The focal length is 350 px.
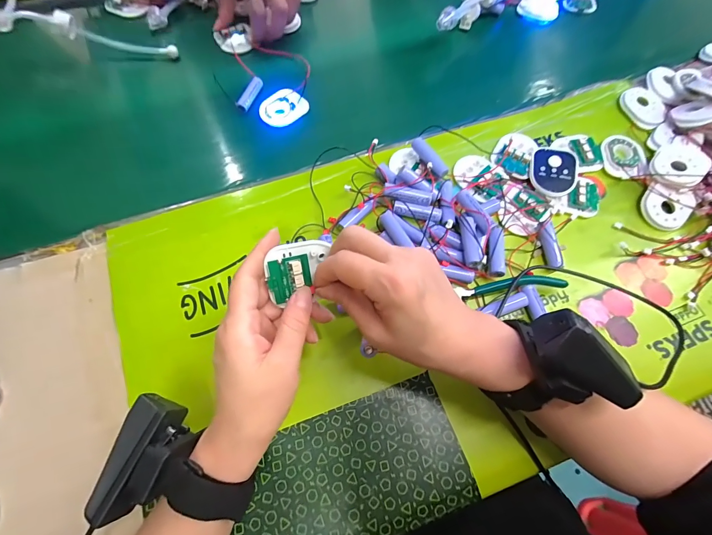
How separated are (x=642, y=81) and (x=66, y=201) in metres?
0.795

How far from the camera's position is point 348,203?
372mm

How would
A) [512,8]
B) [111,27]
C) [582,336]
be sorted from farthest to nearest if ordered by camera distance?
[111,27] → [512,8] → [582,336]

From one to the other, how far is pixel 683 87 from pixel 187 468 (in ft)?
2.146

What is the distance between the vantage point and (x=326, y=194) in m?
0.376

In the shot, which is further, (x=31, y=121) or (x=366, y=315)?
(x=31, y=121)

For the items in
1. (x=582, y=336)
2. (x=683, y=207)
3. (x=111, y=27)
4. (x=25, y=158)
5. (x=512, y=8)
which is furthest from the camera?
(x=111, y=27)

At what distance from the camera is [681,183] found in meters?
0.366

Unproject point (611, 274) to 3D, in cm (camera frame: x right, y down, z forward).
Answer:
(25.7, 0.7, 35.4)

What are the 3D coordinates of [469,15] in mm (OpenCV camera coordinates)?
(163, -364, 508)

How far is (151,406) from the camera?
0.225 m

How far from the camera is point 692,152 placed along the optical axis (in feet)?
1.246

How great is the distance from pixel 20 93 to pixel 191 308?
1.501 ft

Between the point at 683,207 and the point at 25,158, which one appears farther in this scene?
the point at 25,158

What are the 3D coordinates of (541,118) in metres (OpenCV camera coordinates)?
(0.222, -0.178, 0.420)

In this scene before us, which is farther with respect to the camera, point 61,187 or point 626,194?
point 61,187

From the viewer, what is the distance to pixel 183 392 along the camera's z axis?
0.993 ft

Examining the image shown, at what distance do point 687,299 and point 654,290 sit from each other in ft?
0.090

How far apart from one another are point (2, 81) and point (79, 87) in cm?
9.8

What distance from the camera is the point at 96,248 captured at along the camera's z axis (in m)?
0.351

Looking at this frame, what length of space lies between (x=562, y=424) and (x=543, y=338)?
0.294 ft

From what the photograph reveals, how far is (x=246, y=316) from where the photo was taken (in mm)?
228

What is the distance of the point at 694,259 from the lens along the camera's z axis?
0.358 metres
